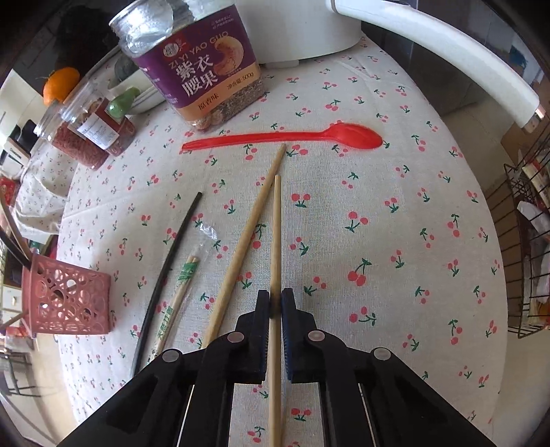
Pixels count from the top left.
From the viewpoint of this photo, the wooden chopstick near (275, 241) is 0.14 m away.
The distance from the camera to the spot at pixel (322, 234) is 0.14 m.
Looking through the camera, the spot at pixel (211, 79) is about 0.14 m away.
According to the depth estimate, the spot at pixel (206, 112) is 0.16 m from the camera.
